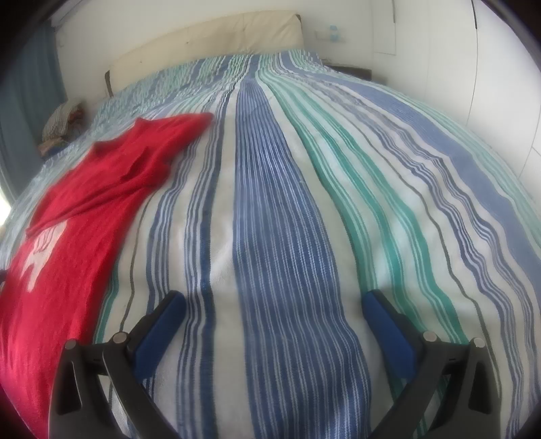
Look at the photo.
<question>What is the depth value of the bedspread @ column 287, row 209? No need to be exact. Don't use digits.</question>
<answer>one hundred twenty-six millimetres</answer>
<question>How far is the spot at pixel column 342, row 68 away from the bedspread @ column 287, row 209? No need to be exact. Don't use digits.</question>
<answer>one thousand four hundred forty-eight millimetres</answer>
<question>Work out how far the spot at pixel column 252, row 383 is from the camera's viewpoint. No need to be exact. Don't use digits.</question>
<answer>sixty-seven millimetres</answer>
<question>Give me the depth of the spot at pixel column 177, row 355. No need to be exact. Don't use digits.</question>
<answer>seventy-seven millimetres</answer>
